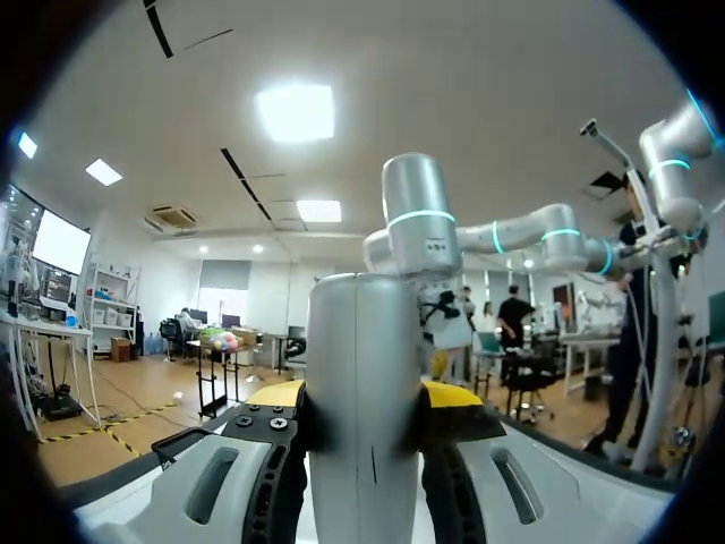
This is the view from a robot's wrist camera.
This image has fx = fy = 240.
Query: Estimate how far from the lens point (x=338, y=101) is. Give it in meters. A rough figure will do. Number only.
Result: 1.51
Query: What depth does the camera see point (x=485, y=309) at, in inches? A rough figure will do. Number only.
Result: 178
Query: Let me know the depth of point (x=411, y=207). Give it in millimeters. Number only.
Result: 302
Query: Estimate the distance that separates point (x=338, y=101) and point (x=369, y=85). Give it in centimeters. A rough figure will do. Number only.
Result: 30
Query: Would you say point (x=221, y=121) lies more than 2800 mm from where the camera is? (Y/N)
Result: N.
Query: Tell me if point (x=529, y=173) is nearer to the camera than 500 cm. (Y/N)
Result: Y.
